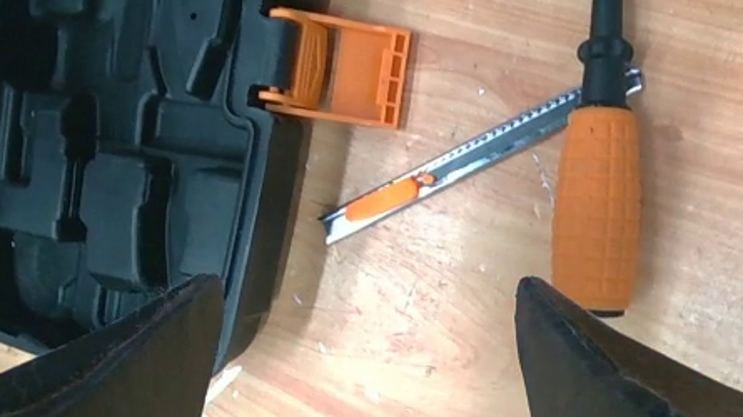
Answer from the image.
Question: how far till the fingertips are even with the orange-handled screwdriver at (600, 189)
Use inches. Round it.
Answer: 2 inches

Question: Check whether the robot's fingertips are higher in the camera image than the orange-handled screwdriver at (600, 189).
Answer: no

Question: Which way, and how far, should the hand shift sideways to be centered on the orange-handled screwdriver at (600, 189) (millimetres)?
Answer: right: 68 millimetres

